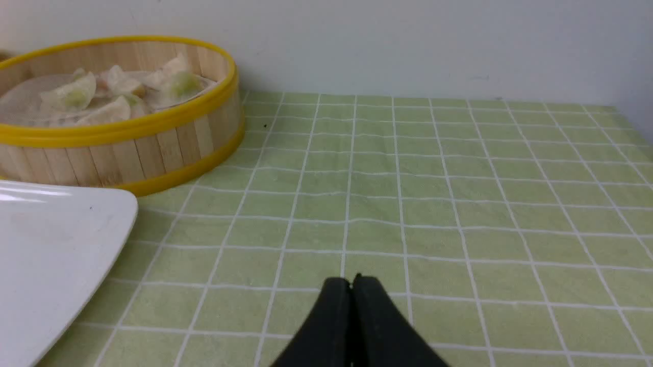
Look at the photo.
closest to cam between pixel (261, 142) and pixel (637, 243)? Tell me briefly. It looks like pixel (637, 243) is nearer.
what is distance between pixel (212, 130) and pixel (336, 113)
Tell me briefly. The distance is about 17.3 cm.
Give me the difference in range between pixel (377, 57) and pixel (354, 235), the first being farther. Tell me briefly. Depth difference is 20.7 cm.
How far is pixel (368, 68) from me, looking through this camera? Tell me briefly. Somewhere near 59.1 cm.
